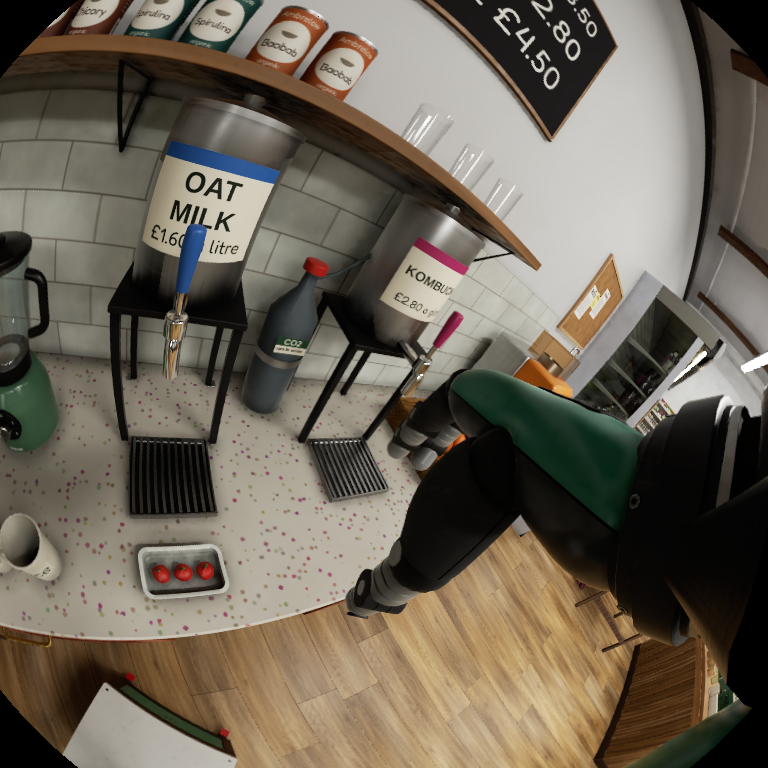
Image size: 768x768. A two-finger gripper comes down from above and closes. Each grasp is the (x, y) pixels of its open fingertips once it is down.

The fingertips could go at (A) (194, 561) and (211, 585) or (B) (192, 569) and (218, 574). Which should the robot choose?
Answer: A

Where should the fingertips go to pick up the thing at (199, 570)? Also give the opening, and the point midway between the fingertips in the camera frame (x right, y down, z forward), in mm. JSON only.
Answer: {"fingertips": [[199, 559], [210, 585]], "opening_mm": 50, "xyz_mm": [-293, 309, 353]}

